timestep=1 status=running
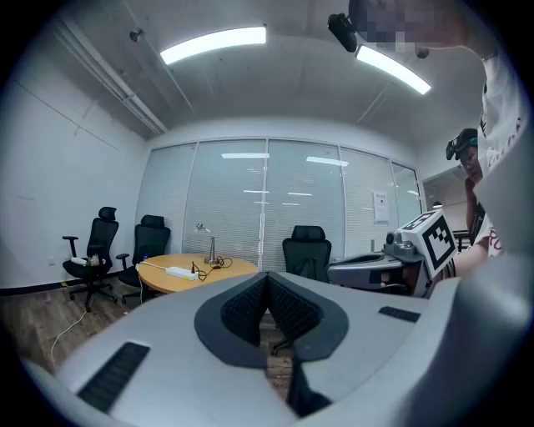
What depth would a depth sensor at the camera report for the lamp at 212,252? 110 cm or so.
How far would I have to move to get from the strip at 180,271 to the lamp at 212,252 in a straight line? Best guess: 41 cm.
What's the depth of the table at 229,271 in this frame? That's 93 cm.
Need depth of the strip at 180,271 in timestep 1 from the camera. Roughly 70 cm.
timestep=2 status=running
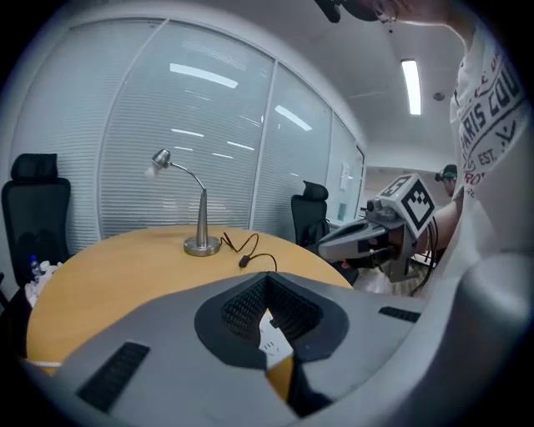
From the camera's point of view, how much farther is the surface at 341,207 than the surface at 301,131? About 55 cm.
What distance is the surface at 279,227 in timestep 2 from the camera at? Approximately 125 cm.
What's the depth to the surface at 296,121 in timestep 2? 108 cm.
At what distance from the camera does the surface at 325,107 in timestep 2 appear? Depth: 131 cm.
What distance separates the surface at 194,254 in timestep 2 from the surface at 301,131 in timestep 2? It's about 138 cm.
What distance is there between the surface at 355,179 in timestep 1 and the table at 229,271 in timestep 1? Looks like 192 cm.
